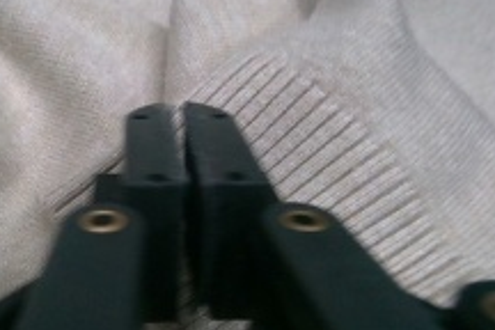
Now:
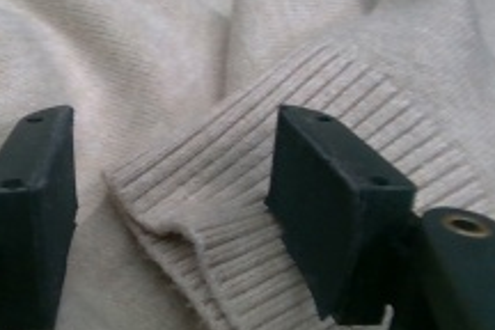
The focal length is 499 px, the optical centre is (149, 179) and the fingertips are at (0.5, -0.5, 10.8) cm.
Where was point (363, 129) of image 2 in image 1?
[293, 136]
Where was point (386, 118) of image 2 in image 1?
[315, 123]
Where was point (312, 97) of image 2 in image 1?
[242, 108]
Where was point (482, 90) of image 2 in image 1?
[412, 90]
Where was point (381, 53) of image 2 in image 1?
[309, 59]
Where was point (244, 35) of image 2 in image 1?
[180, 48]
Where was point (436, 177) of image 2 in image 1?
[368, 180]
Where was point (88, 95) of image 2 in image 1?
[28, 116]
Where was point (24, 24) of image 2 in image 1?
out of view
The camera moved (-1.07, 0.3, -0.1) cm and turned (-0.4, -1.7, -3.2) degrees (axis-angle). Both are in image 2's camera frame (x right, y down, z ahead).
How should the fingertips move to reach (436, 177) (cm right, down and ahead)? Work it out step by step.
Match in image 1: (368, 180)
Lens distortion: small
Corrected for the turn = (368, 180) rotated by (0.4, 1.7, 3.2) degrees = (386, 189)
Disparity in x = 386 - 436 = -50 px
Pixels from centre = 386 - 149 = 237 px
Depth = (focal length × move right - pixels from centre × move ahead) / disparity = (499 × (-1.07) - 237 × (-0.1)) / (-50) = (-533.93 - (-23.7)) / (-50) = -510.23 / (-50) = 10.2 cm
Right of the camera = (x - centre x) × depth / focal length = (436 - 149) × 10.2 / 499 = 5.9 cm
Down from the camera = (y - centre y) × depth / focal length = (177 - 179) × 10.2 / 499 = 0.0 cm
Offset = (right, down, depth) - fingertips = (5.9, 0.0, 10.2) - (0.5, -0.5, 10.8) = (5.4, 0.5, -0.6) cm
Between the fingers? no
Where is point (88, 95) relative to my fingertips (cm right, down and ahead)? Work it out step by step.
Match in image 1: (28, 116)
Lens distortion: small
Corrected for the turn = (28, 116) rotated by (0.4, 1.7, 3.2) degrees = (47, 107)
Disparity in x = 47 - 88 = -41 px
Pixels from centre = 47 - 149 = -102 px
Depth = (focal length × move right - pixels from centre × move ahead) / disparity = (499 × (-1.07) - (-102) × (-0.1)) / (-41) = (-533.93 - 10.2) / (-41) = -544.13 / (-41) = 13.3 cm
Right of the camera = (x - centre x) × depth / focal length = (88 - 149) × 13.3 / 499 = -1.6 cm
Down from the camera = (y - centre y) × depth / focal length = (95 - 179) × 13.3 / 499 = -2.2 cm
Offset = (right, down, depth) - fingertips = (-1.6, -2.2, 13.3) - (0.5, -0.5, 10.8) = (-2.1, -1.7, 2.5) cm
Between the fingers? no
